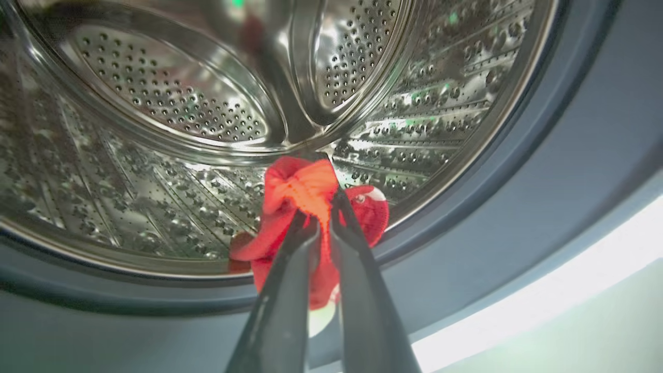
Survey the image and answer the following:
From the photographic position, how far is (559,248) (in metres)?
0.150

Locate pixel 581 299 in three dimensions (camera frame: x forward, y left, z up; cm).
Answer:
(20.7, -21.4, -10.1)

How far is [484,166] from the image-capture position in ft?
0.695

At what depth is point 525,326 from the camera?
232mm

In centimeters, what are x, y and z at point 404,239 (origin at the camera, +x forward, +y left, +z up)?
(23.7, -6.9, -5.5)

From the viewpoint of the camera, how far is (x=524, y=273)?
6.39 inches

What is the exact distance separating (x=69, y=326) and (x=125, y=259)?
0.179 ft

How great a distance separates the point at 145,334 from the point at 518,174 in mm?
262

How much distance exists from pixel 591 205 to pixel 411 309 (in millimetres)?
132

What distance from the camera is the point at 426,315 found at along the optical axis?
18.6 centimetres

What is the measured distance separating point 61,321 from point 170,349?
0.058 m

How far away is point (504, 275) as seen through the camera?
171 millimetres

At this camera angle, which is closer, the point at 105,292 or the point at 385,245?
the point at 105,292

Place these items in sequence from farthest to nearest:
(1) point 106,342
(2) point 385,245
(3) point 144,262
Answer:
1. (2) point 385,245
2. (3) point 144,262
3. (1) point 106,342

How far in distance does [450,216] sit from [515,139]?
0.253 feet

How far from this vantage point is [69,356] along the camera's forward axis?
0.110 meters

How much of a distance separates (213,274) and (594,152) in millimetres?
268

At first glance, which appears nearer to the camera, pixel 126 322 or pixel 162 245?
pixel 126 322

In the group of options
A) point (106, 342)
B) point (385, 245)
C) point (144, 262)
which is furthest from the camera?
point (385, 245)

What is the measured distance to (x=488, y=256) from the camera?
0.184m

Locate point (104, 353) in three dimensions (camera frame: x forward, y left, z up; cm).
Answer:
(12.4, 11.5, -8.8)

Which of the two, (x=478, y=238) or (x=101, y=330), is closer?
(x=101, y=330)

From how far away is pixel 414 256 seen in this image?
0.725ft
